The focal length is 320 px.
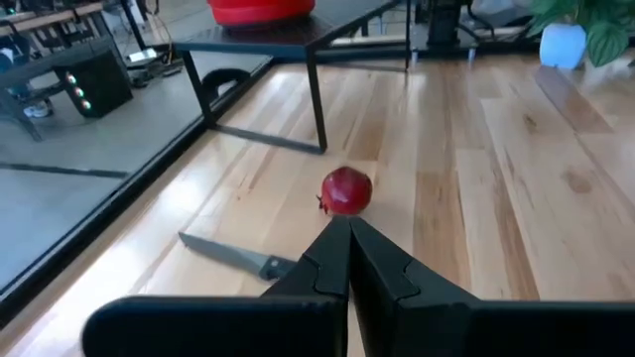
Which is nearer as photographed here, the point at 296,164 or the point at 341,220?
the point at 341,220

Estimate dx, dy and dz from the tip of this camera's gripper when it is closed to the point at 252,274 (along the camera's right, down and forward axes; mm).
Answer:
(-67, 60, 164)

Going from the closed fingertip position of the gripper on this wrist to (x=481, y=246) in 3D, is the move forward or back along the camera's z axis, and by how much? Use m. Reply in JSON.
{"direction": "forward", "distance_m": 0.158}

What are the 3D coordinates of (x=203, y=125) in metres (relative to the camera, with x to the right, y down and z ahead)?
(-0.185, -0.089, 0.512)

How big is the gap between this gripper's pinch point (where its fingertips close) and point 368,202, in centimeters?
19.8

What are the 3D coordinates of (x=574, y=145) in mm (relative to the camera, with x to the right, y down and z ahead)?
(290, -41, 361)

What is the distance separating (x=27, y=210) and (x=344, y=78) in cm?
226.2

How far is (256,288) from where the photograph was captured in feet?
0.859

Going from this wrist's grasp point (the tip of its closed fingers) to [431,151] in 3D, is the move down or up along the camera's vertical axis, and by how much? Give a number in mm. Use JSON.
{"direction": "up", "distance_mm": 56}

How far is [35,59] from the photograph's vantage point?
2.728 meters

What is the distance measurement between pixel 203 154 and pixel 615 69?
2.123 ft

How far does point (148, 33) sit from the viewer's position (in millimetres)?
4085

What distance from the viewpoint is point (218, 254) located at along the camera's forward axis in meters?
0.296

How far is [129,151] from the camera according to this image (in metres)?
2.351

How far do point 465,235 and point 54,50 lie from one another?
3.843 m

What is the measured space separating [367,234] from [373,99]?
0.469 metres

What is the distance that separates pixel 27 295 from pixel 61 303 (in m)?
0.037

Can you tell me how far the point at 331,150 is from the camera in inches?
16.50

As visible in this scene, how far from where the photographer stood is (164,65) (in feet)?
12.478

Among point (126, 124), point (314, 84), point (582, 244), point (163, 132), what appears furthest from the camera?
point (126, 124)

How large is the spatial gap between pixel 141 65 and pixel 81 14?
0.851m

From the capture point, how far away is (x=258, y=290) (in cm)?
26.0

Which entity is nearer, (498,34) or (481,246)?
(481,246)

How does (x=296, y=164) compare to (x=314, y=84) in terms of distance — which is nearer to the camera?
(x=314, y=84)

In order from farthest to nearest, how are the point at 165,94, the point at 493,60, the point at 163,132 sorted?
the point at 165,94 → the point at 163,132 → the point at 493,60

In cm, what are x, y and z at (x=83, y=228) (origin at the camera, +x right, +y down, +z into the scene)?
(-24.5, 4.9, 33.0)

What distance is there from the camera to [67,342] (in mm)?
243
